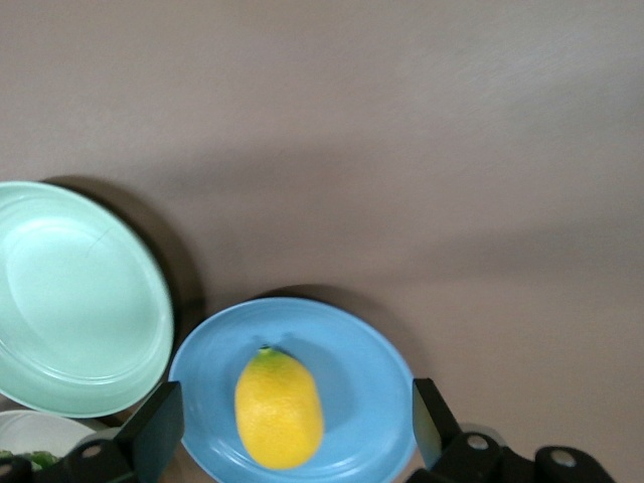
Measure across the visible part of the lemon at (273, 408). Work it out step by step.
True span ≈ 5.9 cm
Endpoints: (236, 416), (319, 400)
Span in the image = √((319 - 236)² + (416 - 400)²) = 85 px
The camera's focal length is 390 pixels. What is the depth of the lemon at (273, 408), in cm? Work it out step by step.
Depth = focal length × true span / span in the image = 390 × 5.9 / 85 = 27.1 cm
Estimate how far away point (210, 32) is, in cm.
25.2
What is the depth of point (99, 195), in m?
0.293
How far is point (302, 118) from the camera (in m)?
0.262
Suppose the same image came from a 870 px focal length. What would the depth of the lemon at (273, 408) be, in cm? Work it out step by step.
Depth = focal length × true span / span in the image = 870 × 5.9 / 85 = 60.4 cm
